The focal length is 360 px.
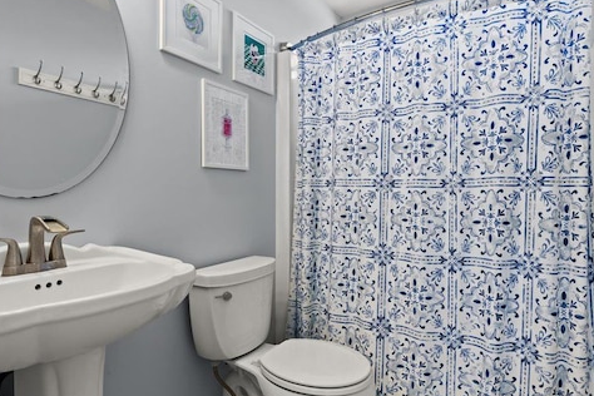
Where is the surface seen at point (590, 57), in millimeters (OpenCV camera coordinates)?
(1055, -509, 1324)

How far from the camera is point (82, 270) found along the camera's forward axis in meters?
0.98

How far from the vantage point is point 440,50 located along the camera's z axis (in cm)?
154

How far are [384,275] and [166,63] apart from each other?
130 cm

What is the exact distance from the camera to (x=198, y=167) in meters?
1.55

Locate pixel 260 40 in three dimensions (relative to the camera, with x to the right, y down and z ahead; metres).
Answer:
(-0.20, -0.83, 1.88)

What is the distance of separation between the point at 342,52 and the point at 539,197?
1.07 meters

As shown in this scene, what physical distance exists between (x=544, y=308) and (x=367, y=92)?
1139 millimetres

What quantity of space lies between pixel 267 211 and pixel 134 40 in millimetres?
1046

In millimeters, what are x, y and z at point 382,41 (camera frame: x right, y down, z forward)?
(395, -724, 1670)

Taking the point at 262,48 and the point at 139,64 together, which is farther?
the point at 262,48

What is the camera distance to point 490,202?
1465 mm

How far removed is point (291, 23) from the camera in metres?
2.16

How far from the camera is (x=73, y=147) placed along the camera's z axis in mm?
1105

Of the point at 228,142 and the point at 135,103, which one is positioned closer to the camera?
the point at 135,103

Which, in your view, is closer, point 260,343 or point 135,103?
point 135,103

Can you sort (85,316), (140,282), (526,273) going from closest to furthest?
1. (85,316)
2. (140,282)
3. (526,273)

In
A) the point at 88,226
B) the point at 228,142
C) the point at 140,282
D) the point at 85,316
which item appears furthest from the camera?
the point at 228,142

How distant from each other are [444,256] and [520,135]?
56 centimetres

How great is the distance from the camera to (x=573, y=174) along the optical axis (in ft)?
4.36

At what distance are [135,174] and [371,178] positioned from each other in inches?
40.2

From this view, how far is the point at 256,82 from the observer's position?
1.86 meters

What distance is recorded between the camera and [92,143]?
45.3 inches
